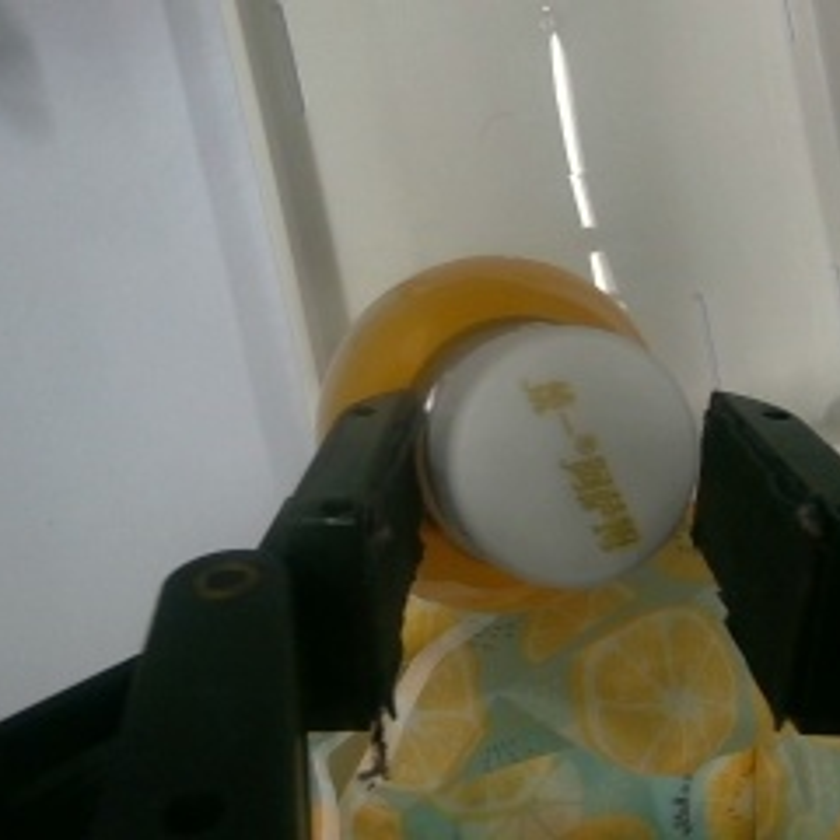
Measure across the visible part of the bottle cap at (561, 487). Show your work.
Actual size ≈ 3.3 cm
Edge pixels: (561, 327), (561, 586)
Size in pixels = 586 - 327 = 259 px
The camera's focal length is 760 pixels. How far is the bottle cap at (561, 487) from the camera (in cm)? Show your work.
Distance from the camera = focal length × actual size / size in pixels = 760 × 3.3 / 259 = 9.7 cm
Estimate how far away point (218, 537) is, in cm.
23.8
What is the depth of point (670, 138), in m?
0.258
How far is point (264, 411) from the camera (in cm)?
23.9
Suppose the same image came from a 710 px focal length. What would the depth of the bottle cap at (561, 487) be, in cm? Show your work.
Distance from the camera = focal length × actual size / size in pixels = 710 × 3.3 / 259 = 9.0 cm
